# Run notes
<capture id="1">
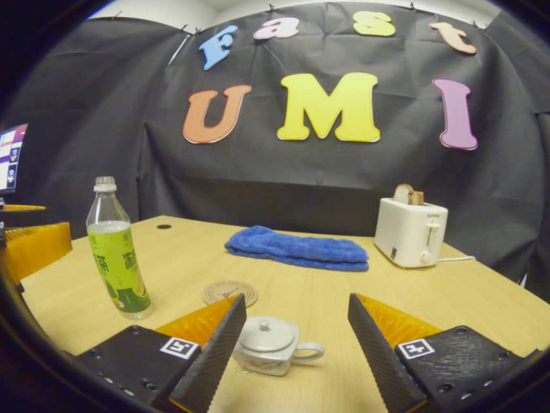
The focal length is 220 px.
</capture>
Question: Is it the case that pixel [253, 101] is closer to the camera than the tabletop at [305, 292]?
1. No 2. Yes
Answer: 1. No

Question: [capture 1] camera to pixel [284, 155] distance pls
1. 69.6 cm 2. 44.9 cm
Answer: 1. 69.6 cm

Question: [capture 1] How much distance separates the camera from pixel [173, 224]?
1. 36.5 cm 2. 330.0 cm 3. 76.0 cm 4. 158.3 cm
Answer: 3. 76.0 cm

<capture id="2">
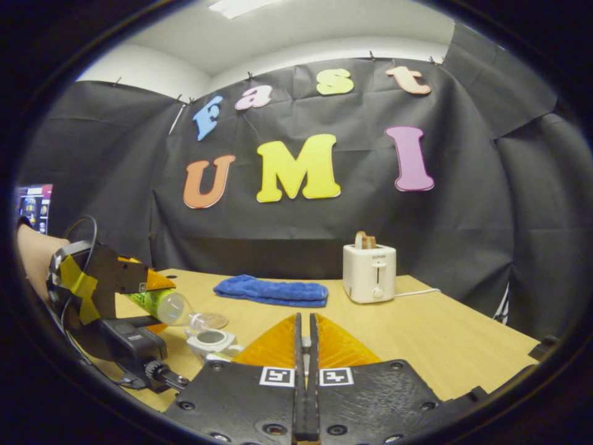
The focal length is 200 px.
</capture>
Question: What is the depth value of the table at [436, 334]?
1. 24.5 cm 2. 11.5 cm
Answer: 1. 24.5 cm

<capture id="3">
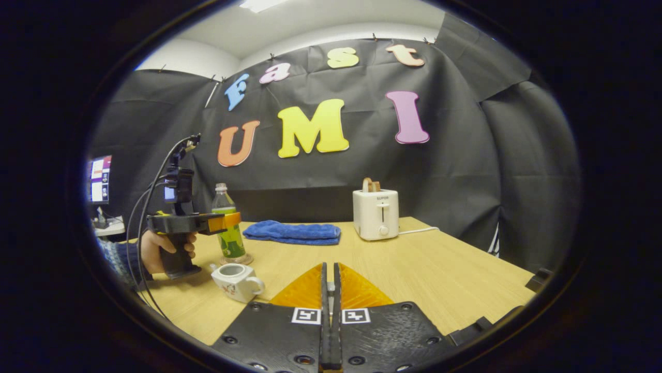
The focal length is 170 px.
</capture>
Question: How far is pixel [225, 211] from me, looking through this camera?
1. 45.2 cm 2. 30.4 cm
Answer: 2. 30.4 cm

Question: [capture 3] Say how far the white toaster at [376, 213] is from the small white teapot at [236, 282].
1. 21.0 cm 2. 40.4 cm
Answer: 2. 40.4 cm

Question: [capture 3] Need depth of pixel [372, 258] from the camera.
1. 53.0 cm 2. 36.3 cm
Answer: 2. 36.3 cm

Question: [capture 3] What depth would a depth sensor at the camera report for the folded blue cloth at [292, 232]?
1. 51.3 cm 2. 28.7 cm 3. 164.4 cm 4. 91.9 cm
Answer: 1. 51.3 cm

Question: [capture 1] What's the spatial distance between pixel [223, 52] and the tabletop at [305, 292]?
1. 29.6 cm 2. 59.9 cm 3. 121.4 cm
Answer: 3. 121.4 cm

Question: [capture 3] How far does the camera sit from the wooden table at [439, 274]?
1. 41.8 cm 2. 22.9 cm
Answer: 2. 22.9 cm

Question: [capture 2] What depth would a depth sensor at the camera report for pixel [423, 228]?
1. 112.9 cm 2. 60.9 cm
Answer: 2. 60.9 cm

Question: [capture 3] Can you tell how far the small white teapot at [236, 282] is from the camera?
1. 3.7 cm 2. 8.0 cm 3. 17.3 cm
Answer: 3. 17.3 cm

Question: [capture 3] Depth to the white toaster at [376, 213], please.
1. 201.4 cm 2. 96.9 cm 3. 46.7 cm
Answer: 3. 46.7 cm

